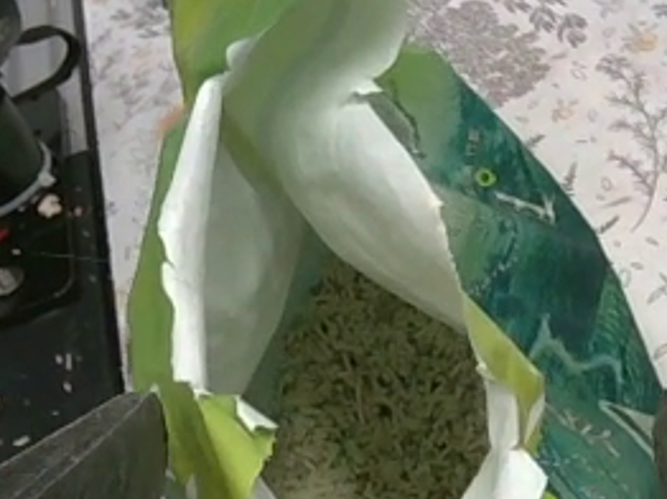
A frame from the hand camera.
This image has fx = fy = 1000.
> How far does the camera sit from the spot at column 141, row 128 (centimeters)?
Approx. 59.8 centimeters.
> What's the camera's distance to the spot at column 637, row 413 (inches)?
Approx. 10.9 inches.
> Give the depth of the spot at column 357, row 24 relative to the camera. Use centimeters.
Approx. 17.8 centimeters.
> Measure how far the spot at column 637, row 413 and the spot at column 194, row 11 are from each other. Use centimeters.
Approx. 16.1 centimeters.
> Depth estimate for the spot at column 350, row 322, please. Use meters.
Approx. 0.327 meters.
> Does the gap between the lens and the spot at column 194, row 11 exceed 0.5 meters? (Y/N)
N.
